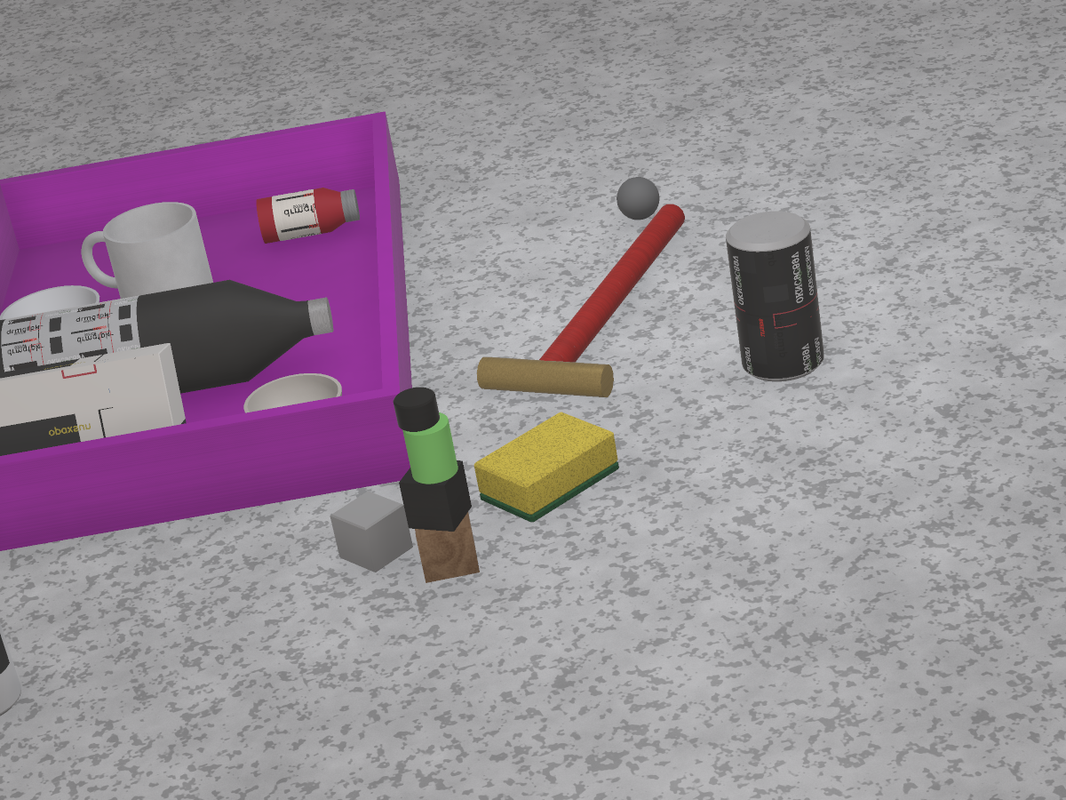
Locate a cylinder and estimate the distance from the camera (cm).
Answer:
(432,452), 158.5 cm

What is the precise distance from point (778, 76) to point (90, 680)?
110.5 cm

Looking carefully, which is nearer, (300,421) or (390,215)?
(300,421)

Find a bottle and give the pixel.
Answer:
(187, 319)

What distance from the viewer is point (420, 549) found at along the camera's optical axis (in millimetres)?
1618

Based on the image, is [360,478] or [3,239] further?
[3,239]

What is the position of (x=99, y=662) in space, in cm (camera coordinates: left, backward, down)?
(30.6, -160.8, 18.5)

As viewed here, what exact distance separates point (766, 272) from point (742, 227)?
0.154ft

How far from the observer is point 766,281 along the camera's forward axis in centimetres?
176.1

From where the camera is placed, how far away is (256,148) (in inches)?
88.63

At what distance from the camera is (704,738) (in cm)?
142.5

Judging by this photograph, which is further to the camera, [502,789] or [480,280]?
[480,280]

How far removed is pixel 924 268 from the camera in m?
1.94

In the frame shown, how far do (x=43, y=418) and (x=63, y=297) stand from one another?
0.37 m

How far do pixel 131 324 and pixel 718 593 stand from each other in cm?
60.2

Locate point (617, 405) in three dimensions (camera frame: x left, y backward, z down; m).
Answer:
(-0.068, -1.815, 0.005)

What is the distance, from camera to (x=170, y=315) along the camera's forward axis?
6.227ft

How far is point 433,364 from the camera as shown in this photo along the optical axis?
75.94 inches

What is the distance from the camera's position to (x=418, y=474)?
1597mm
